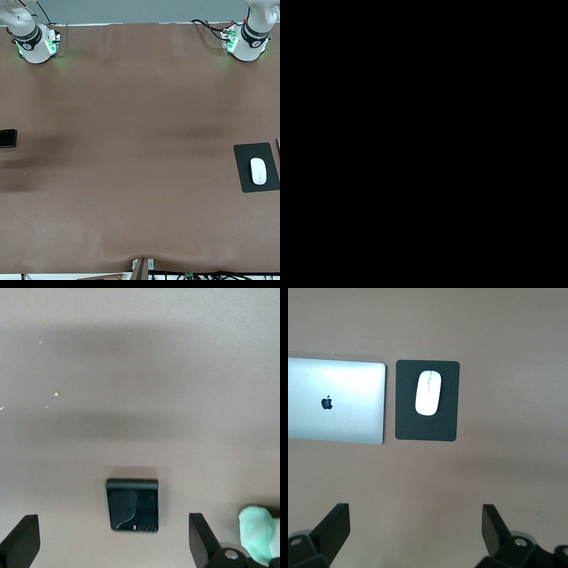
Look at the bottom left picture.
estimated 3D distance, the spot at 212,306 to the phone located at 132,506 = 26.5 cm
depth of the phone located at 132,506 = 35.3 cm
distance camera to the spot at 202,524 = 13.3 cm
the spot at 47,511 z-depth = 38.7 cm
distance from the spot at 134,450 to the spot at 266,367 = 18.3 cm
distant one of the spot at 212,306, the spot at 14,501 = The spot at 14,501
